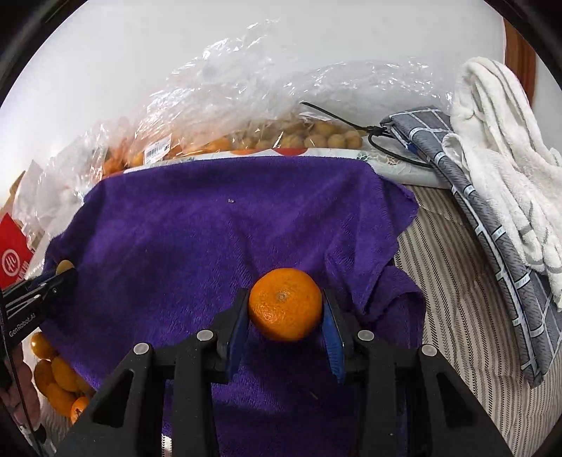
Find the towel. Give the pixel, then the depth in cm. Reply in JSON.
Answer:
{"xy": [210, 239], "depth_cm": 16.8}

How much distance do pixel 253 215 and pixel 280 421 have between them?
15.0cm

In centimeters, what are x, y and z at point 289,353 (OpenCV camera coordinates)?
(0.2, 6.3, 10.8)

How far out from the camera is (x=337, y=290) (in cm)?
12.7

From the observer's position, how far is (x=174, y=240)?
17.1 centimetres

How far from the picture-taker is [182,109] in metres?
0.24

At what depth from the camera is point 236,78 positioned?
217 mm

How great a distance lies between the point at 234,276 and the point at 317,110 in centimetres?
21.8

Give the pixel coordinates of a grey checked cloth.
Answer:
[492, 224]

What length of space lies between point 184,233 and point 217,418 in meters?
0.15

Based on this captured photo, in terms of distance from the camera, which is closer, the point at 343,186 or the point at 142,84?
the point at 343,186

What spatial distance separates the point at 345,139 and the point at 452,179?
13.4cm

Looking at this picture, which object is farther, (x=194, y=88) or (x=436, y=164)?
(x=194, y=88)

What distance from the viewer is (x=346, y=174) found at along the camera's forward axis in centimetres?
16.3

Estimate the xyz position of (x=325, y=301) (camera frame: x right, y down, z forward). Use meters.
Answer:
(0.020, 0.031, 0.105)

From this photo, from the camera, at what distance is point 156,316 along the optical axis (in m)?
0.13

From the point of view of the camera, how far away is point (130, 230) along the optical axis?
186 mm

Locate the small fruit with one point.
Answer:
(65, 265)

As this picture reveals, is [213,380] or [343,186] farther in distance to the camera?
[343,186]

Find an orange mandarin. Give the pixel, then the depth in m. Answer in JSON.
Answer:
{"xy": [285, 304], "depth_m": 0.099}

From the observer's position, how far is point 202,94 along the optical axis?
0.771 ft
